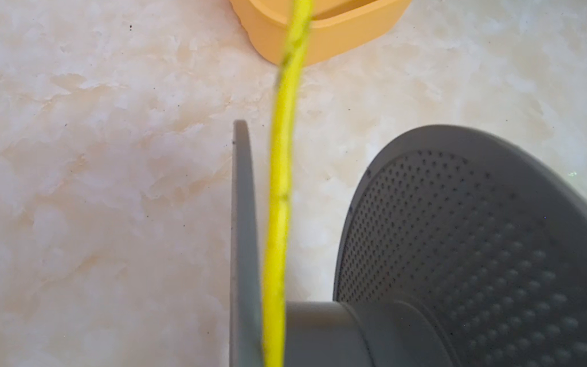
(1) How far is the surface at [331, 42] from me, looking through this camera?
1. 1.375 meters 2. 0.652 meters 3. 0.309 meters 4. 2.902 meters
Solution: 3. 0.309 meters
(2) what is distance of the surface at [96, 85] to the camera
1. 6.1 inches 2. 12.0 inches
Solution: 2. 12.0 inches
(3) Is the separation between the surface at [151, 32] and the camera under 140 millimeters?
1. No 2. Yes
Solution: 1. No
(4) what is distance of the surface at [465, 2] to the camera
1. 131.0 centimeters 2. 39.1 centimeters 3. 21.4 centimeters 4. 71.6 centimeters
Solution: 2. 39.1 centimeters
